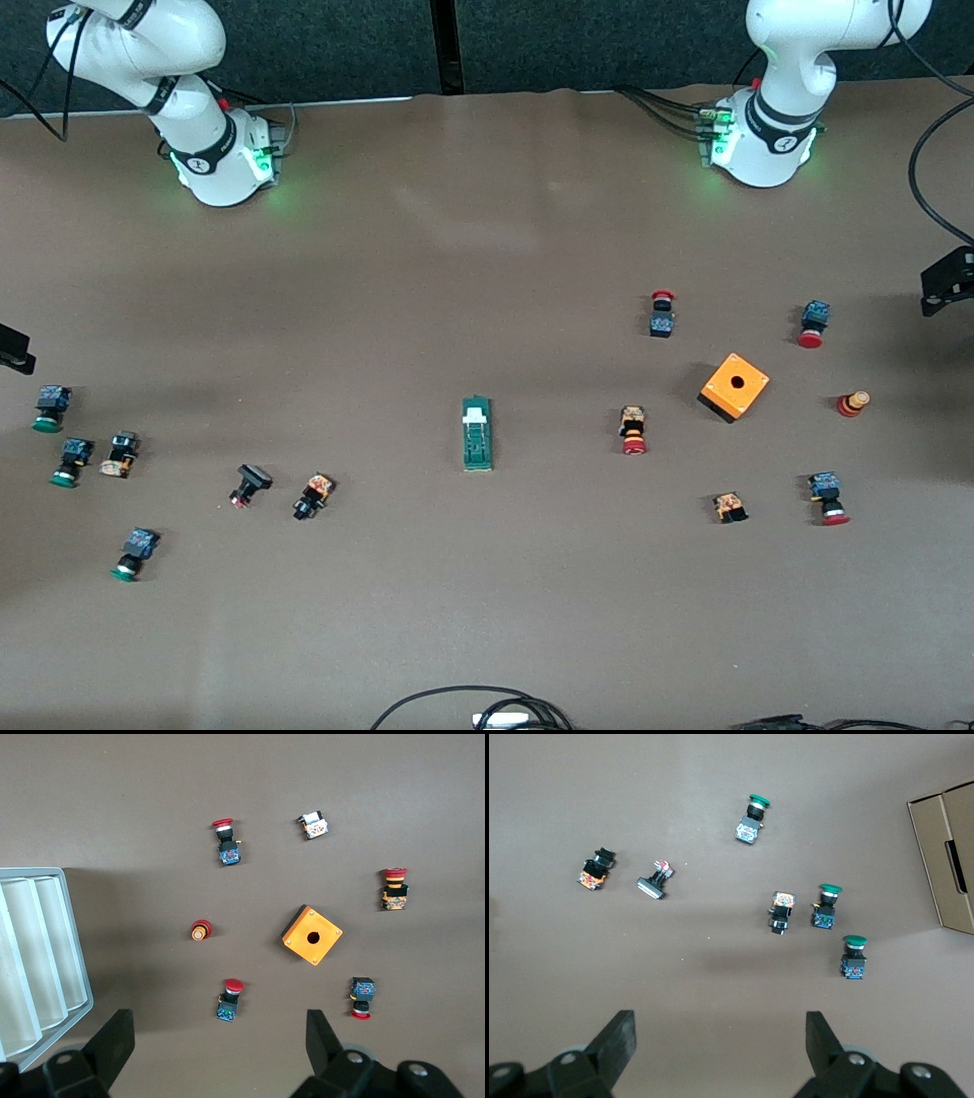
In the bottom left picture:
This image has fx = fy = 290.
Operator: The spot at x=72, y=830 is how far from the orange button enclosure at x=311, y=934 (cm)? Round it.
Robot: That's roughly 48cm.
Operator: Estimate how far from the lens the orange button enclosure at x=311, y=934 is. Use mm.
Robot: 513mm from the camera.
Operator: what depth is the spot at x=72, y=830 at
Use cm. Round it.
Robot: About 54cm from the camera.
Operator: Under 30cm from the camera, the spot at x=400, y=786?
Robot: Nope.
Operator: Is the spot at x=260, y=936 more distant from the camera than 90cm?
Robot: Nope.
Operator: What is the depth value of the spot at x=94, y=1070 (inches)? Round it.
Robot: 4in.
